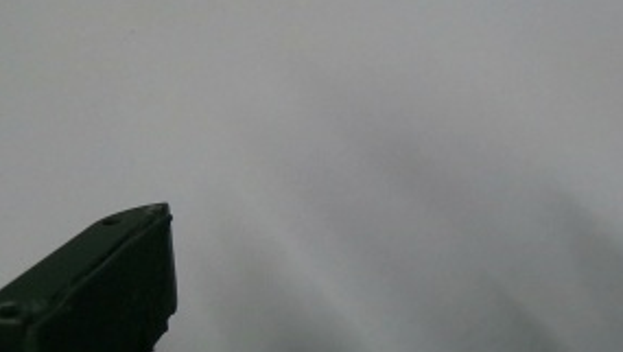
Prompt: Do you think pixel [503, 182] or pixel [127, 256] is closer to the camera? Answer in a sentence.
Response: Measured from the camera, the closer of pixel [503, 182] and pixel [127, 256] is pixel [127, 256].

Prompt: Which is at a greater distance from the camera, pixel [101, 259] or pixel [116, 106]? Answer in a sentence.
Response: In terms of distance to the camera, between pixel [101, 259] and pixel [116, 106] the larger belongs to pixel [116, 106].

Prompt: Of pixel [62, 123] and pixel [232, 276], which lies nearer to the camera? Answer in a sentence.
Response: Of pixel [232, 276] and pixel [62, 123], the one nearer the lens is pixel [232, 276].

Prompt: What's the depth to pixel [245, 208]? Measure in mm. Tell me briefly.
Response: The depth at pixel [245, 208] is 143mm.

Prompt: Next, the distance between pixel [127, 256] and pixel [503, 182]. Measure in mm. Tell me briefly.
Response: Pixel [127, 256] and pixel [503, 182] are 103mm apart.

